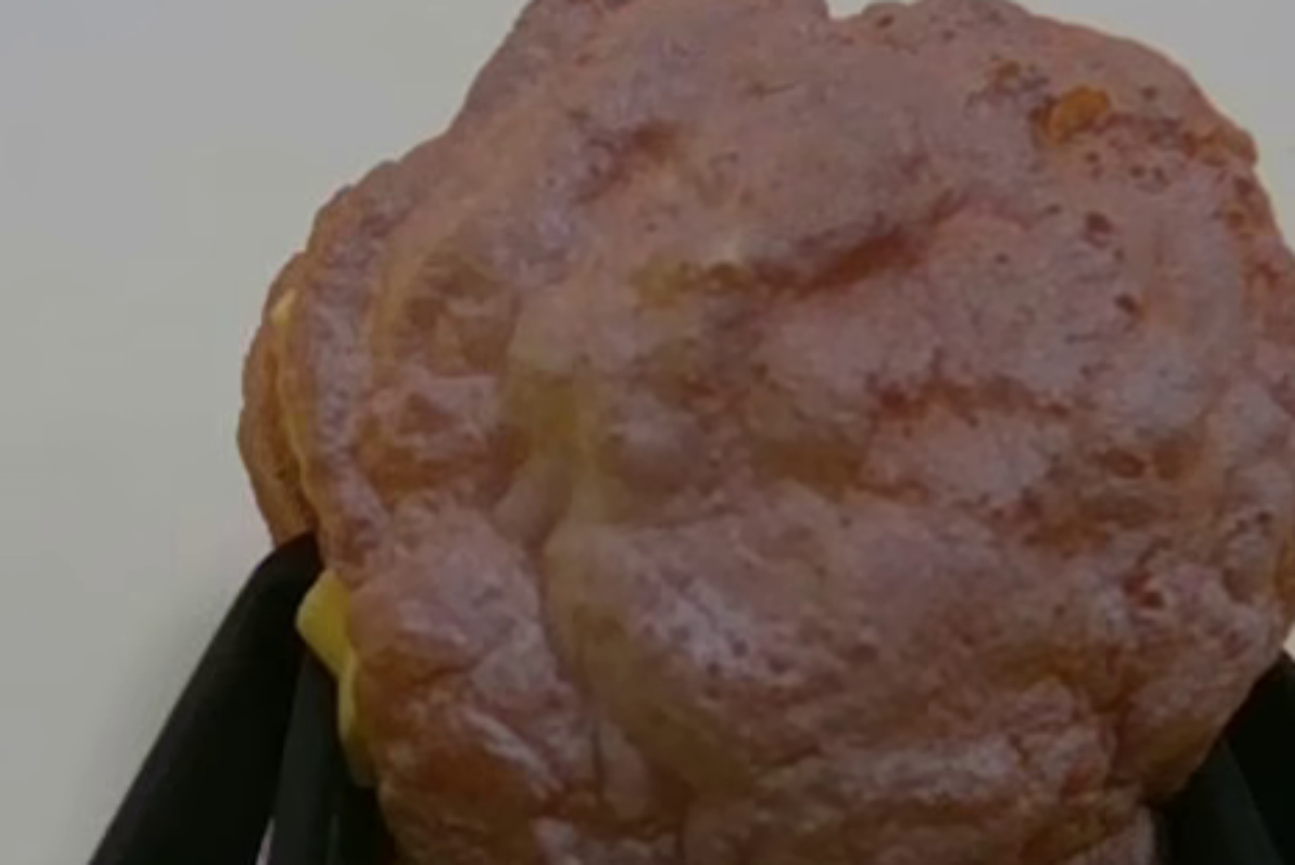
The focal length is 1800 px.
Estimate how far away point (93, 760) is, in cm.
16.9
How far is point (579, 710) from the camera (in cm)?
10.2
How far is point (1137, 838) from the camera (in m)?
0.109
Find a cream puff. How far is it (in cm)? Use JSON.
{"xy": [782, 532], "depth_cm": 9.7}
